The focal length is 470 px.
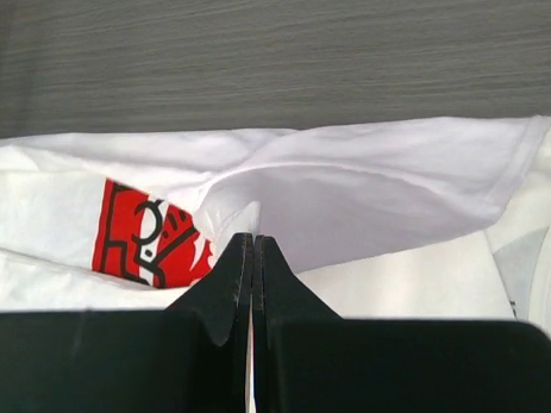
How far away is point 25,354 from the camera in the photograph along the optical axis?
0.032 metres

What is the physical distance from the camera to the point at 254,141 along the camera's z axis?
1.358ft

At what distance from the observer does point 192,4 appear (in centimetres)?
47.9

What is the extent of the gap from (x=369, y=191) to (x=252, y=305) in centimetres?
28.4

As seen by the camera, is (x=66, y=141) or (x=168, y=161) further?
(x=66, y=141)

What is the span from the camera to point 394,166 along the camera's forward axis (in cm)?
36.2

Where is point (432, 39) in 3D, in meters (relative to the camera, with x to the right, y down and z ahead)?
(0.127, -0.135, 0.373)

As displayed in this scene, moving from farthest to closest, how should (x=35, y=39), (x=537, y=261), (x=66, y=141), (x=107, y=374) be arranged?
(x=35, y=39)
(x=66, y=141)
(x=537, y=261)
(x=107, y=374)

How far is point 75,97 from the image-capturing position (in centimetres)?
52.3

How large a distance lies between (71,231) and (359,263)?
308mm

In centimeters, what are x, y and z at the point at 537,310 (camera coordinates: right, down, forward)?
(17.4, 6.9, 31.5)

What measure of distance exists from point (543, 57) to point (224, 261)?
32.9cm

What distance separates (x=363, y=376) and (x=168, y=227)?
0.424 meters

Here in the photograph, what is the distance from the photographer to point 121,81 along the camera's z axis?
1.636 feet

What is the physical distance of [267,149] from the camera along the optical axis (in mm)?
402

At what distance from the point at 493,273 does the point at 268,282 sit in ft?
0.907

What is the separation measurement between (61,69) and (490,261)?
50.0 cm

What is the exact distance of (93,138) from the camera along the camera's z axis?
0.492 metres

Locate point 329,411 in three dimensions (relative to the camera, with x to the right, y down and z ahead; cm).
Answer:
(0.3, 1.3, 3.1)

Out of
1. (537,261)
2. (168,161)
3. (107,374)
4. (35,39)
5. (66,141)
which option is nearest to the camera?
(107,374)

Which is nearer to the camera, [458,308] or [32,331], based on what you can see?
[32,331]

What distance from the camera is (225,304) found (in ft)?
0.290

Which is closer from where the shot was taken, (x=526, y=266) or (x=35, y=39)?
(x=526, y=266)
